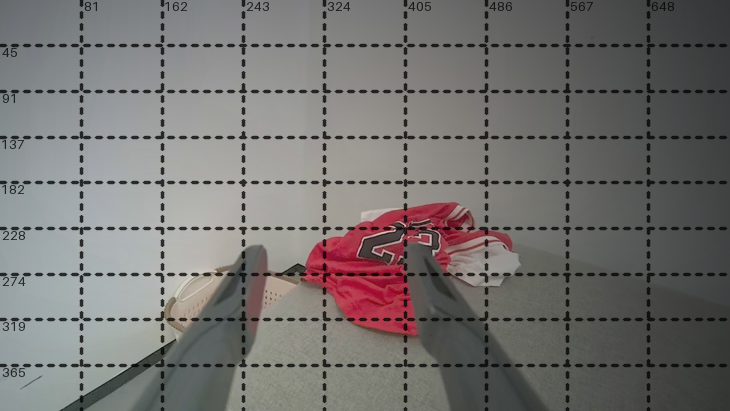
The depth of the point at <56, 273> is 473 millimetres.
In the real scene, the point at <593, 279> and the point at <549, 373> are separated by 204 millimetres, point to point.
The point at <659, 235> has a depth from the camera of 619 millimetres.
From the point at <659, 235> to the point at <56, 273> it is 978 millimetres.
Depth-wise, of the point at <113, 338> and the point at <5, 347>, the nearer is the point at <5, 347>.
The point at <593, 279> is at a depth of 466 millimetres.
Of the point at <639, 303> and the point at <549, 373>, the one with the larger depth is the point at <639, 303>.
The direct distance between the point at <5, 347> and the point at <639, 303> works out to 826 millimetres.
